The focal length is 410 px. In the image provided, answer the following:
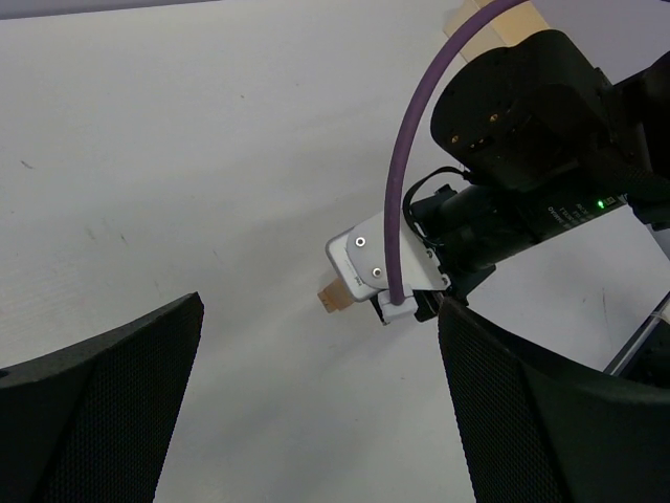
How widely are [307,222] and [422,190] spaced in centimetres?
18.2

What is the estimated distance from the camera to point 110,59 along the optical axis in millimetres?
448

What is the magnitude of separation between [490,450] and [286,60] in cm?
55.4

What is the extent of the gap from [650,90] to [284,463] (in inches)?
15.28

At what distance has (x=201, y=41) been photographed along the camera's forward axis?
50.3 centimetres

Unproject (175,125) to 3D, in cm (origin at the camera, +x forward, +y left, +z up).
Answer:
(45.2, 17.5, 14.3)

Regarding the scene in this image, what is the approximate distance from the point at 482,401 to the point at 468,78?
170 mm

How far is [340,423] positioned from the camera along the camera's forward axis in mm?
412

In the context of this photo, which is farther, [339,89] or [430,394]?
[339,89]

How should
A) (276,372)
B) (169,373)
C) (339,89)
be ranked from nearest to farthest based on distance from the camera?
(169,373) < (276,372) < (339,89)

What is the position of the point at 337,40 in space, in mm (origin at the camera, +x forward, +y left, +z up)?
(598, -6, 314)

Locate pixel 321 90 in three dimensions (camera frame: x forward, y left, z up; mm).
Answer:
(553, 16, 221)

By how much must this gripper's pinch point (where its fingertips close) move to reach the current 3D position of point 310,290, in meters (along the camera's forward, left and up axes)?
(0.299, 0.019, -0.022)

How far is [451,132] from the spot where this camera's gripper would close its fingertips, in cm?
12.0

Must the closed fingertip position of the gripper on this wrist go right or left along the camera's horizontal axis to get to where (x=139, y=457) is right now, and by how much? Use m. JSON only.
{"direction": "left", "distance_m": 0.043}

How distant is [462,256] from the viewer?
0.923 feet

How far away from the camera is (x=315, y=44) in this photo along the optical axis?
57.8cm

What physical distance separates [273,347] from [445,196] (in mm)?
222

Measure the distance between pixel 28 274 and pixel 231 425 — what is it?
22.2cm

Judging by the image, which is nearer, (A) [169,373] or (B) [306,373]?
(A) [169,373]

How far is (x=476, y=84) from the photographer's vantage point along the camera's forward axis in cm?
20.5

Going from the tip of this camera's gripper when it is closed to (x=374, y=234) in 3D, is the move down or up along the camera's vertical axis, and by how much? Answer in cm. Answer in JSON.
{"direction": "up", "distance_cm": 2.9}

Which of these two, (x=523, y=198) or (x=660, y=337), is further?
(x=660, y=337)

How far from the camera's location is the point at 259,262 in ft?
1.432

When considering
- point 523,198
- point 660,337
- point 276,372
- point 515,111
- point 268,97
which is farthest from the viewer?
point 660,337

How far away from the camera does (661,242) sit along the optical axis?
0.777m

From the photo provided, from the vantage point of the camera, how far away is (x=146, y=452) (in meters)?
0.107
